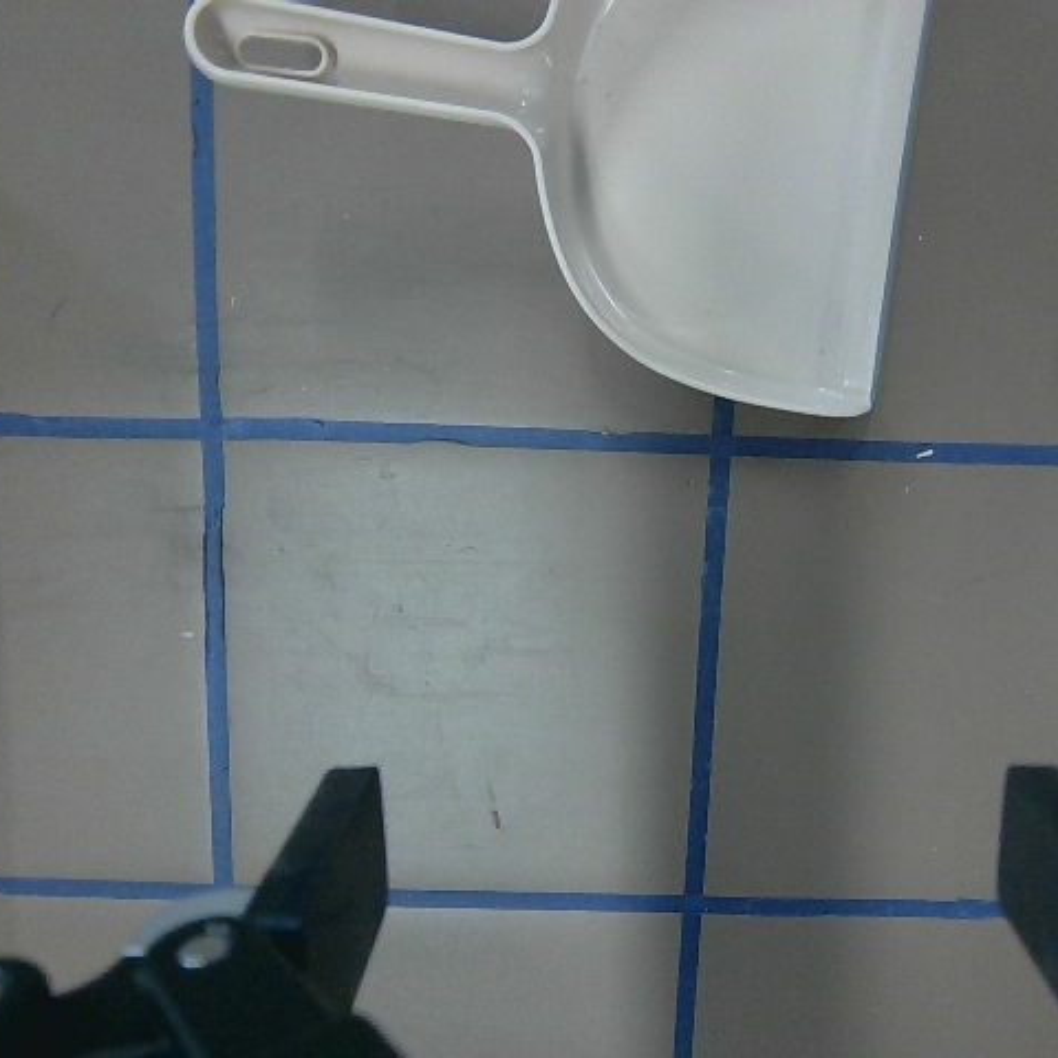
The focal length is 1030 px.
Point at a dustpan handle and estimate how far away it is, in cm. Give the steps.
Position in the image: (272, 45)
Edges: (188, 49), (546, 79)
Size in pixels = sqrt((546 - 188)^2 + (79 - 49)^2) = 359 px
Actual size: about 13.5 cm
Depth = focal length * actual size / size in pixels = 1030 * 13.5 / 359 = 38.7 cm
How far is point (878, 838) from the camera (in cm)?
52.3
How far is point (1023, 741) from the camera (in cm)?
51.6
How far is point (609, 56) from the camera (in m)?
0.451
